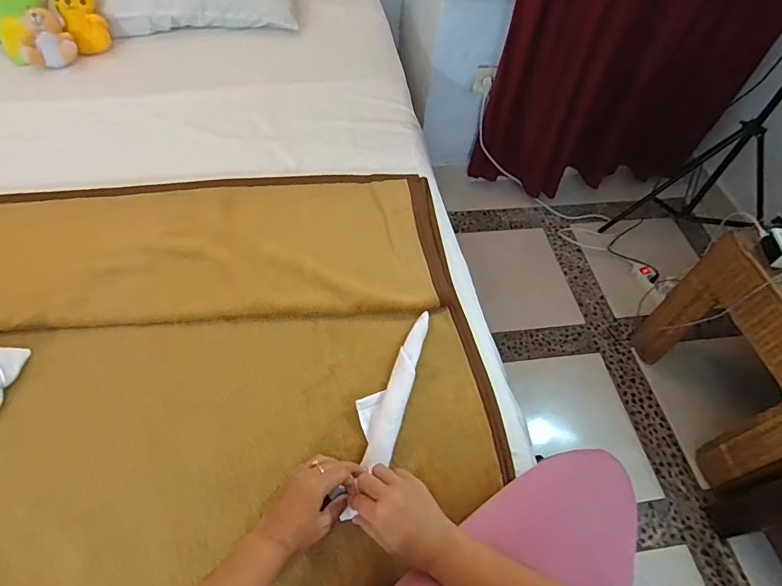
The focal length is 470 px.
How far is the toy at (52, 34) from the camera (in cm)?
108.0
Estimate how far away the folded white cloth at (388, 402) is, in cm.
65.9
